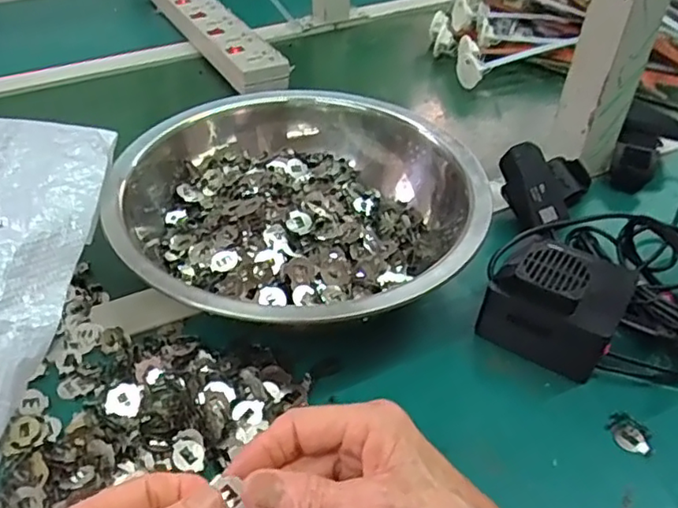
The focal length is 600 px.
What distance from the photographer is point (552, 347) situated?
39.1 cm

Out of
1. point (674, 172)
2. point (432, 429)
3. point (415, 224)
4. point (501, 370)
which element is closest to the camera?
point (432, 429)

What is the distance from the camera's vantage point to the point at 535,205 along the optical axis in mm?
489

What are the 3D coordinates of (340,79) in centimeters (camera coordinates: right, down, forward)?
(0.0, -25.4, 88.7)

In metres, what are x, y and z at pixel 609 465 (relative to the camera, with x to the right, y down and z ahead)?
(0.151, 0.119, 0.352)

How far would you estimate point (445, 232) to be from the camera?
46.4cm

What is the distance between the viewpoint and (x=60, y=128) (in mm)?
393

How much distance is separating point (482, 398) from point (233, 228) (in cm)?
19.3

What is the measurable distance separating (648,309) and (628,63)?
0.21 meters

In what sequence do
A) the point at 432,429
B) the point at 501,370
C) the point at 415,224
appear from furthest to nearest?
the point at 415,224, the point at 501,370, the point at 432,429

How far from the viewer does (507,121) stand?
664mm

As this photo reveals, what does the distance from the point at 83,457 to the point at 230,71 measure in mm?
486

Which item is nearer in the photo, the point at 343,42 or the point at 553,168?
the point at 553,168

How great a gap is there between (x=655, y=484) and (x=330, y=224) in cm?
23.7

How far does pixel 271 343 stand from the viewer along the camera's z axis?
0.41 m

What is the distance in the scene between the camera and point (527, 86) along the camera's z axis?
81.6 centimetres

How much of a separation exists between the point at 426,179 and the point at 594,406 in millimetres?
204

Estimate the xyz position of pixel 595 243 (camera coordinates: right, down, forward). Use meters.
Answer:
(0.186, -0.007, 0.460)

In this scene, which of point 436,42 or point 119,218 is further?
point 436,42

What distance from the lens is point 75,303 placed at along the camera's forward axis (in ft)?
1.38

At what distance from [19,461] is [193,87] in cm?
50.0

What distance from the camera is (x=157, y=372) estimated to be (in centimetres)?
36.6

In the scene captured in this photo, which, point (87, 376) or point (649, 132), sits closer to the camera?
point (87, 376)
